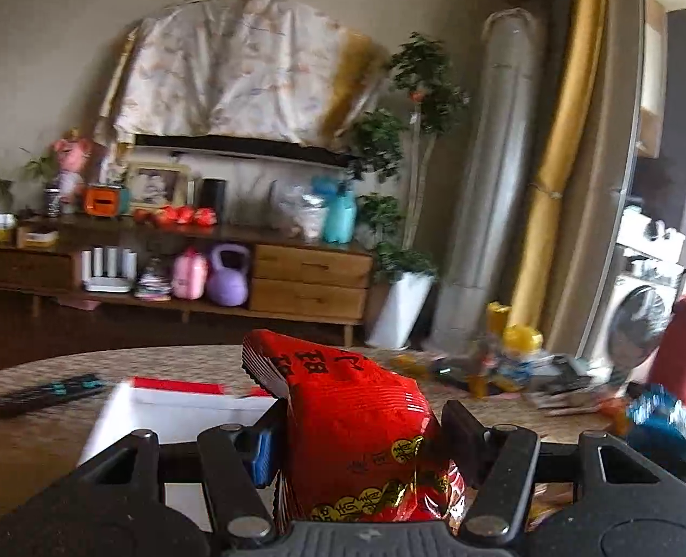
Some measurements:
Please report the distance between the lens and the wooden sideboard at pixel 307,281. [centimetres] 171 cm.
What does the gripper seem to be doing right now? It seems to be holding a packet over a table, near an open white box.
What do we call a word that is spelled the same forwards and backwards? A word that reads the same in both directions is called a palindrome.
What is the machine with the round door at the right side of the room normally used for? It is normally used for washing or drying clothes.
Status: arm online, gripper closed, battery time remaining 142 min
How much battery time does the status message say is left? 142 minutes
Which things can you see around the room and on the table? I can see a red packet, a white box, a remote control, a wooden cabinet, a tall potted plant, curtains and a washing machine.
